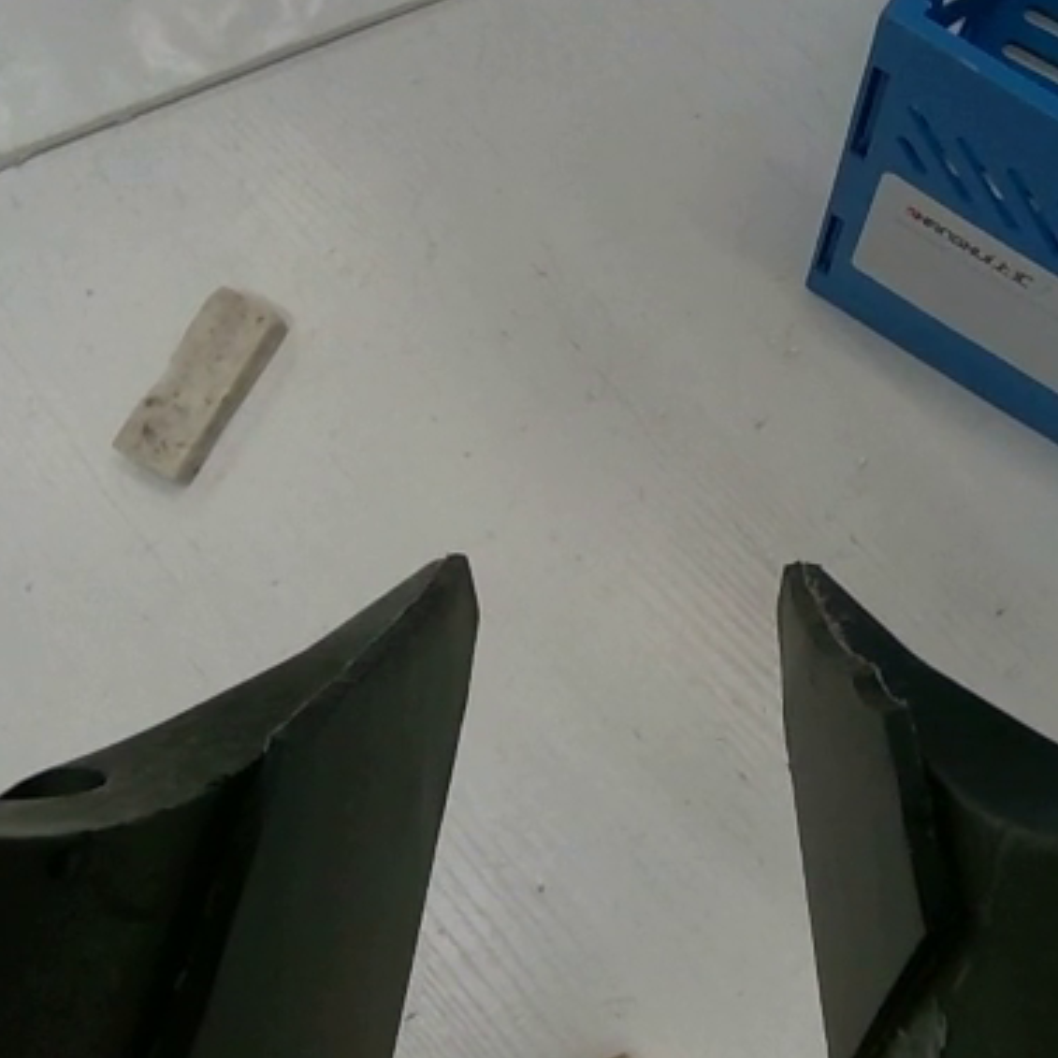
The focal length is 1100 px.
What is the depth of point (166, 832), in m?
0.061
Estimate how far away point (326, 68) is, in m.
0.335
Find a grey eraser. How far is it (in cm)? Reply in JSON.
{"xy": [200, 383], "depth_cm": 30.0}
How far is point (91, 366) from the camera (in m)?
0.313
